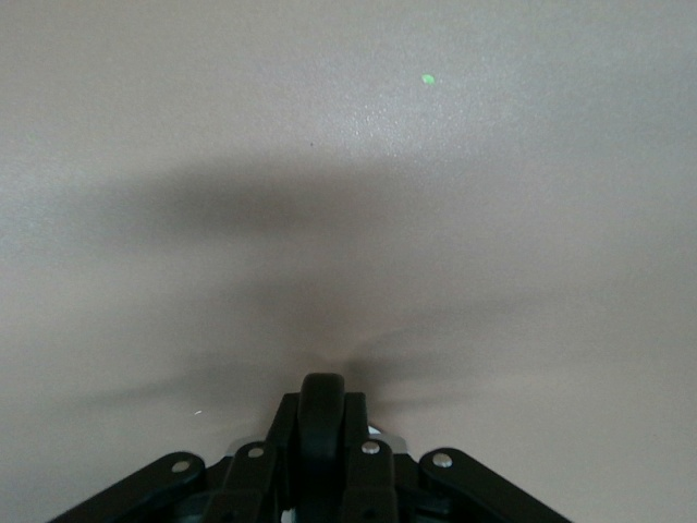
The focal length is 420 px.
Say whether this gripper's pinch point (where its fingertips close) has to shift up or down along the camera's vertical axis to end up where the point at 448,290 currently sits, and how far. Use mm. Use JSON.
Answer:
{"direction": "up", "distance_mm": 47}

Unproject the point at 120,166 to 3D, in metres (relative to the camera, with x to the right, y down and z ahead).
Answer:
(-0.097, -0.041, 0.176)

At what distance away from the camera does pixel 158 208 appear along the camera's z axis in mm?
181

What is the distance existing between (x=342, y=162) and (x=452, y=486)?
126mm

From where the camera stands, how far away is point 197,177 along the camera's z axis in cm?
17.8

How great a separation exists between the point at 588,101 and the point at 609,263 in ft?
0.233

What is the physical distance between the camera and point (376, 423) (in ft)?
0.680

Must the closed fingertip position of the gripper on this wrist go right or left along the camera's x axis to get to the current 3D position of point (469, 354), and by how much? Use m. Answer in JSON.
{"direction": "right", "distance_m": 0.067}

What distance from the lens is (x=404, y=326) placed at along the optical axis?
0.195 m

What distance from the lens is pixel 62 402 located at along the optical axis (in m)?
0.202

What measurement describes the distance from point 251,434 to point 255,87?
161mm

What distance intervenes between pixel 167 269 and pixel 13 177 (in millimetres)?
73

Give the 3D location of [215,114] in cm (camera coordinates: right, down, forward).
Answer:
(-5.6, -6.1, 17.2)

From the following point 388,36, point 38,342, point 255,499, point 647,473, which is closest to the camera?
point 255,499

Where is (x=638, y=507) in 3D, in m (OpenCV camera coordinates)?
(0.152, 0.129, 0.221)

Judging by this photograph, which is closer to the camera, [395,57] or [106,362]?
[395,57]

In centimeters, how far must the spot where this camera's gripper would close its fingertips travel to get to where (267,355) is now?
4.7

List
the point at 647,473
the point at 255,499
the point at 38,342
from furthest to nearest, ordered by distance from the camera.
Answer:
1. the point at 647,473
2. the point at 38,342
3. the point at 255,499

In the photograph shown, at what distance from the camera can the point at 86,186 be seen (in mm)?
178

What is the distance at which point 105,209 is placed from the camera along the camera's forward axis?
0.181 metres

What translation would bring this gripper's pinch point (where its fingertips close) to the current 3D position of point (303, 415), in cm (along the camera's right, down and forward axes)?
(-0.6, -0.7, -1.9)

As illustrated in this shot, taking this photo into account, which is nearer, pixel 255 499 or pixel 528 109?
pixel 255 499

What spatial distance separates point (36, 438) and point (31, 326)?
0.060 meters

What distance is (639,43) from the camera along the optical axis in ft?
0.548

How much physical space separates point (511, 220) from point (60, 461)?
0.248m

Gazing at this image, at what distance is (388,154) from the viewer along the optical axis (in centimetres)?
17.6

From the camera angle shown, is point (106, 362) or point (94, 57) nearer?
point (94, 57)
